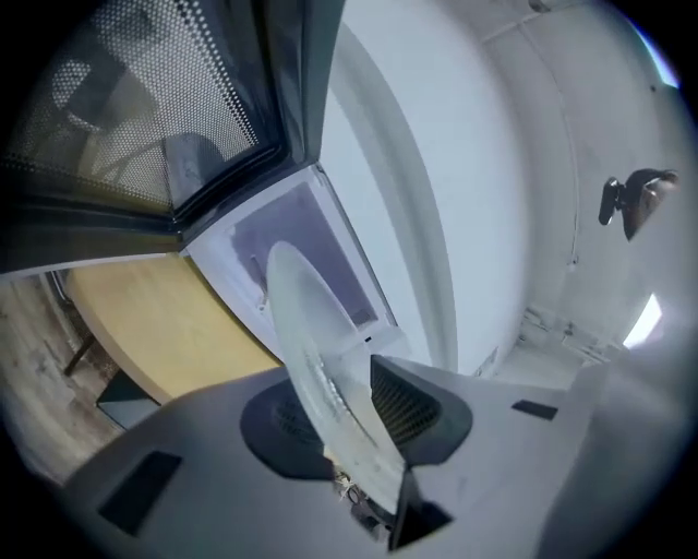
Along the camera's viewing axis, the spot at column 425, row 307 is 41.3 inches out.
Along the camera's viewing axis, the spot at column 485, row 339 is 50.4 inches out.
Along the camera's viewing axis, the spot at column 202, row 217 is 5.8 inches out.
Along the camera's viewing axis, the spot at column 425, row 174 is 23.5 inches out.
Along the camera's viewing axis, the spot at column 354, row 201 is 27.2 inches out.
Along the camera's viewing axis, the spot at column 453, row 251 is 30.1 inches out.
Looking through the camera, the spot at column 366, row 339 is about 12.9 inches away.
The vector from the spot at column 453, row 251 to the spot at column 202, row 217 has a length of 36.8 inches.
